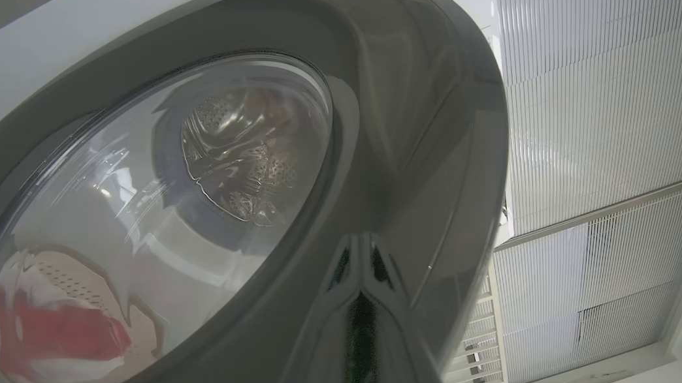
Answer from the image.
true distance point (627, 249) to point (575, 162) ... 2.5 ft
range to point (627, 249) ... 5.8 ft
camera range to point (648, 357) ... 6.9 ft
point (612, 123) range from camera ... 4.6 ft
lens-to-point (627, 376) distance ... 6.9 ft
